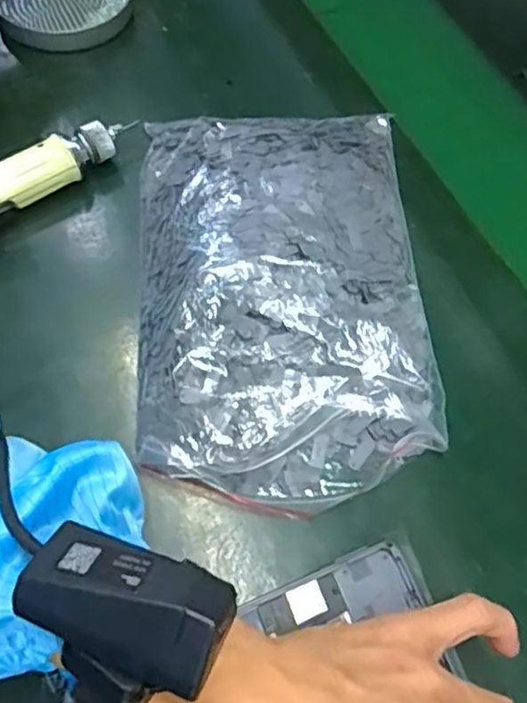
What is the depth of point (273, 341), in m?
0.389
